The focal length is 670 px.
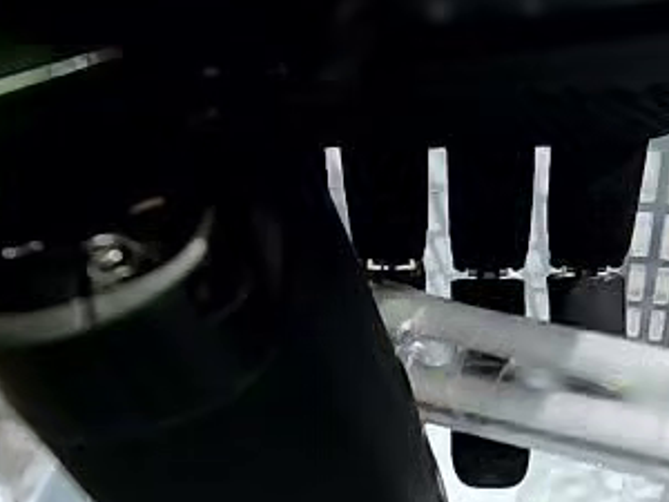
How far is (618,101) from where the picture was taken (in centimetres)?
6.2

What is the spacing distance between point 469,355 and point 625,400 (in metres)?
0.027

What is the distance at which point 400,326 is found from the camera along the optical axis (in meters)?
0.108

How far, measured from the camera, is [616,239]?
0.107 meters

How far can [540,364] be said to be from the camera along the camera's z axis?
0.342 ft

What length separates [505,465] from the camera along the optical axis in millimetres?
148

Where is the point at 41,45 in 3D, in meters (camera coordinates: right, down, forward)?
(-0.021, -0.015, 0.058)

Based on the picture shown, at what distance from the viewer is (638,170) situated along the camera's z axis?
103 mm

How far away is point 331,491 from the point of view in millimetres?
64

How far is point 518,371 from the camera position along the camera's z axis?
0.106 metres

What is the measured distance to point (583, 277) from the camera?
112 mm

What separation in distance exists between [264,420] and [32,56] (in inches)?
1.30

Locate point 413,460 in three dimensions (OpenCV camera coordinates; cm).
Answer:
(0.9, 2.3, 7.2)

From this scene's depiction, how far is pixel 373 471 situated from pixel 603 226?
61 millimetres

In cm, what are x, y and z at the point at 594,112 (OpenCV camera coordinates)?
(2.5, -1.3, 6.5)

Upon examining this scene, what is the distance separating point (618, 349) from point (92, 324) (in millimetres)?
80

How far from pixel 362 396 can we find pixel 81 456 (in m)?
0.024
